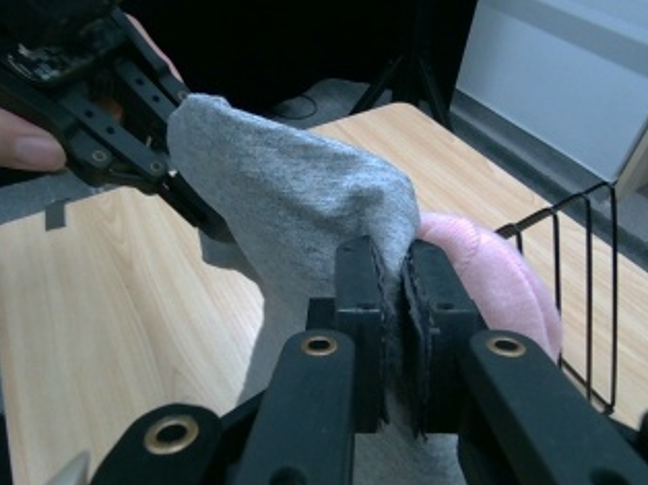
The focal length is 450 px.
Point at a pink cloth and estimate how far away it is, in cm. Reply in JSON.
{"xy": [504, 287], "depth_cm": 23.6}
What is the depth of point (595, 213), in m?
1.435
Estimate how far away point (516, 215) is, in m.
0.544
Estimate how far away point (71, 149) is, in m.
0.185
